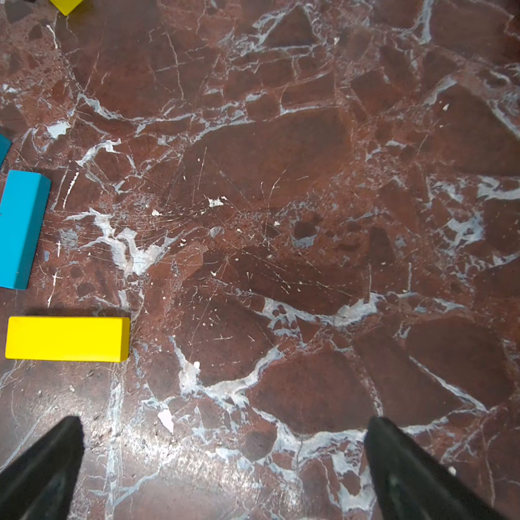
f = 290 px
**Sideways, where's the long yellow bar compared to the fingertips? Answer in inches. Answer in JSON. Use signs: + is left.**
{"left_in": 4.7}

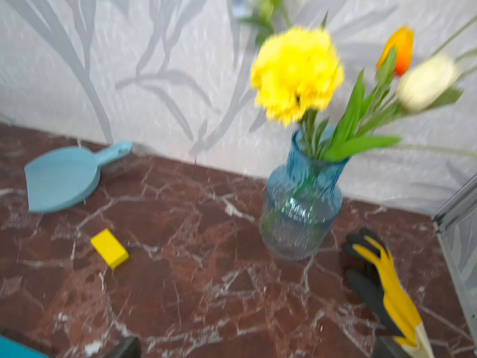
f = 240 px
**Sideways, where's the black-and-yellow glove at (385, 288) compared to the fingertips? Answer in inches. Answer in JSON. Use signs: + is left.**
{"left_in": -7.7}

